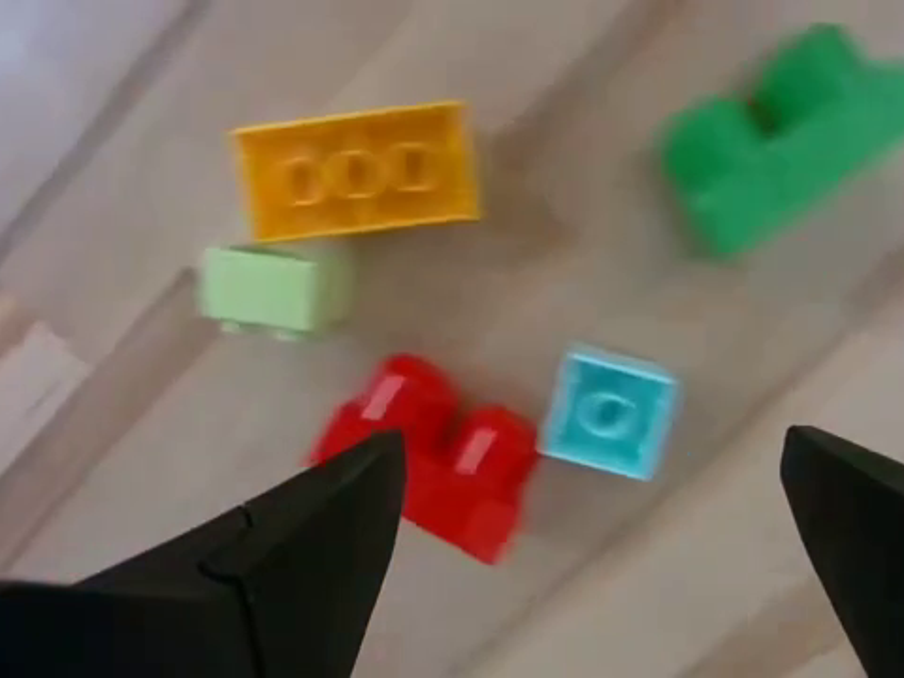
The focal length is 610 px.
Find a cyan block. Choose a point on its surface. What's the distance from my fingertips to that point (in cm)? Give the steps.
Where the fingertips would meet: at (598, 450), depth ≈ 11.0 cm
Cyan block: at (614, 409), depth ≈ 18.0 cm
Ahead = object depth − fingertip depth = 18.0 − 11.0 = 7.0 cm
Right of the fingertips ≈ 1.1 cm
Down from the fingertips ≈ 0.0 cm
Total distance = √(ahead² + right² + down²) = √(7.0² + 1.1² + 0.0²) = 7.1 cm
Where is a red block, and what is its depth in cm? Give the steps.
Position in the image: (435, 469)
Opposite edges: (350, 400), (522, 503)
Span in the image = √((522 − 350)² + (503 − 400)²) = 200 px
Actual span ≈ 6.0 cm
Distance = focal length × actual span ÷ span in the image = 610 × 6.0 ÷ 200 = 18.3 cm
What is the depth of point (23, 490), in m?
0.217
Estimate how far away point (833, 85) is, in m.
0.154
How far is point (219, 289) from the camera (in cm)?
16.7
